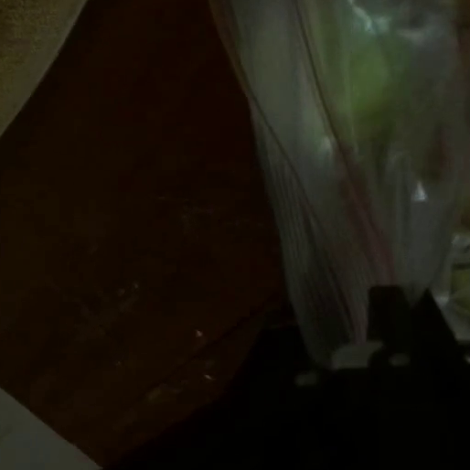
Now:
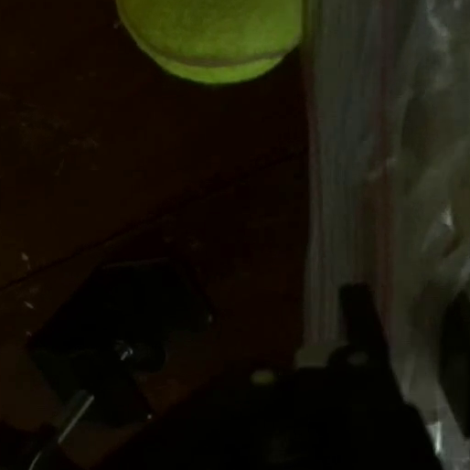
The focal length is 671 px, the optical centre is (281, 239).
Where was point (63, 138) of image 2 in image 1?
[218, 222]
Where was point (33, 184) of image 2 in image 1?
[198, 267]
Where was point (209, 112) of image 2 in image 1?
hidden
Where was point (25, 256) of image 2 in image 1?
[199, 332]
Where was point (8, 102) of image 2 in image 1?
[169, 202]
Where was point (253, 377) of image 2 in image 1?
on the gripper
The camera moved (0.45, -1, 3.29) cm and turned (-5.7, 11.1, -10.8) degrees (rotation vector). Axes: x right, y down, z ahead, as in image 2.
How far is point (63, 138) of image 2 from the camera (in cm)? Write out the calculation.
Same point in image 1: (218, 222)
Lens distortion: small
Without the rotation = (218, 222) rotated by (5.7, -11.1, 10.8) degrees = (93, 128)
Disparity in x = 93 - 63 = 30 px
Pixels from centre = 93 - 281 = -188 px
Depth = (focal length * move right - pixels from centre * move ahead) / disparity = (671 * 0.45 - (-188) * 3.29) / 30 = (301.95 - (-618.52)) / 30 = 920.47 / 30 = 30.7 cm
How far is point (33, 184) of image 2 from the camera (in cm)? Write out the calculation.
Same point in image 1: (198, 267)
Lens distortion: small
Without the rotation = (198, 267) rotated by (5.7, -11.1, 10.8) degrees = (64, 171)
Disparity in x = 64 - 33 = 31 px
Pixels from centre = 64 - 281 = -217 px
Depth = (focal length * move right - pixels from centre * move ahead) / disparity = (671 * 0.45 - (-217) * 3.29) / 31 = (301.95 - (-713.93)) / 31 = 1015.88 / 31 = 32.8 cm
